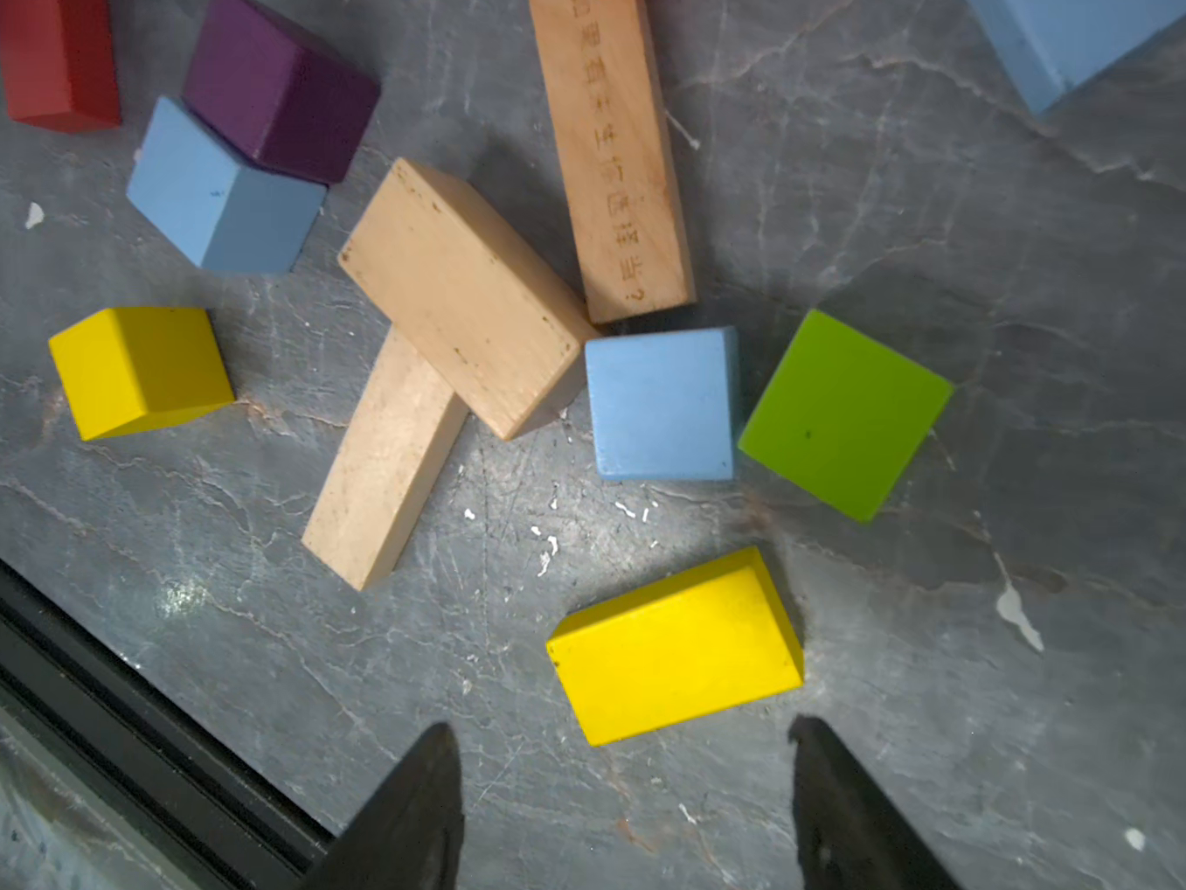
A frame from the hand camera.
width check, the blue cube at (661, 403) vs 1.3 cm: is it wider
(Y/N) Y
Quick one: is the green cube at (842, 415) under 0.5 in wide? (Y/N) N
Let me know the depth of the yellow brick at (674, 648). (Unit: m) roughly 0.147 m
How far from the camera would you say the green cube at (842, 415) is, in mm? roughly 114 mm
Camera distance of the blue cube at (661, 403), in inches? roughly 4.9 in
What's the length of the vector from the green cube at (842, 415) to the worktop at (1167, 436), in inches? roughly 2.9 in
